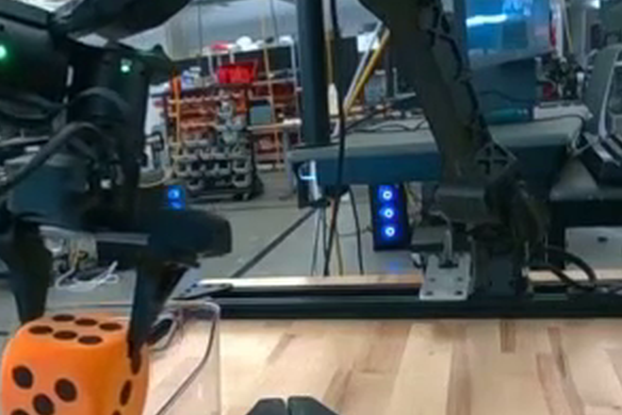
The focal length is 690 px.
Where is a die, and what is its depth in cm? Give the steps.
Pixel: (75, 382)
Edges: (1, 385), (145, 385)
Apparent size = 145 - 1 = 144 px
Physical size ≈ 10.1 cm
Depth = focal length · physical size / apparent size = 690 · 10.1 / 144 = 48.4 cm
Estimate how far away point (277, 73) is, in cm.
519.8
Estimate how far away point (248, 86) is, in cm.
525.0
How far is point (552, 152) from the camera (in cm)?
103.5
